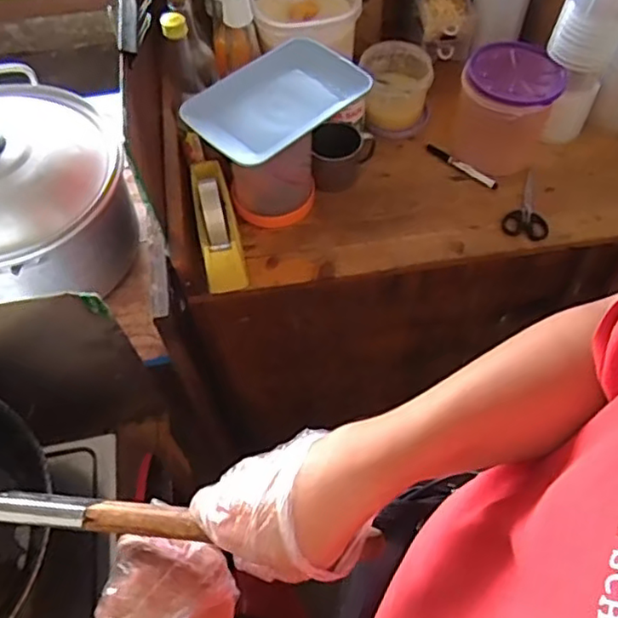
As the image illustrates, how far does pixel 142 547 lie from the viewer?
452mm

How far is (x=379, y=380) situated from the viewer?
126.7cm

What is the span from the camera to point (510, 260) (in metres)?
0.933

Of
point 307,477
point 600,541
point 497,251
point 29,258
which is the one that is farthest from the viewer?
point 497,251

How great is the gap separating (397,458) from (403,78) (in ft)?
2.821

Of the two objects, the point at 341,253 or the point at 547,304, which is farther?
the point at 547,304

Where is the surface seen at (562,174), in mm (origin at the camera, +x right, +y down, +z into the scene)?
(410, -217, 993)

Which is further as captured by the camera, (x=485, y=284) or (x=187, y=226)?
(x=485, y=284)

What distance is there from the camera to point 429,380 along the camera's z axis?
1.289 metres

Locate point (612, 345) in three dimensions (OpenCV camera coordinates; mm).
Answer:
(192, 23, 385)

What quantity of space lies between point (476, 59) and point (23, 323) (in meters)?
0.714

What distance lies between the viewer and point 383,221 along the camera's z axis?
95.0cm

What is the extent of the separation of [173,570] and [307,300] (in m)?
0.550

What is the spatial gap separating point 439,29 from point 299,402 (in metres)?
0.710

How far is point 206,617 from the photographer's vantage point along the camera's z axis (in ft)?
1.432

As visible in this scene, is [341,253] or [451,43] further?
[451,43]

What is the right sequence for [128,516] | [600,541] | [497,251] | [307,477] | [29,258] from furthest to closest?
[497,251]
[29,258]
[128,516]
[307,477]
[600,541]

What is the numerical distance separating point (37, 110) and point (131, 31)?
0.772 ft

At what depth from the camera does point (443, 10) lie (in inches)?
40.05

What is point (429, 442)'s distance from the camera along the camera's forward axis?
14.83 inches

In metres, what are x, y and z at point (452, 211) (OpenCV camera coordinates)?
(0.221, -0.149, 0.949)

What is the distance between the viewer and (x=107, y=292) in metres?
0.992
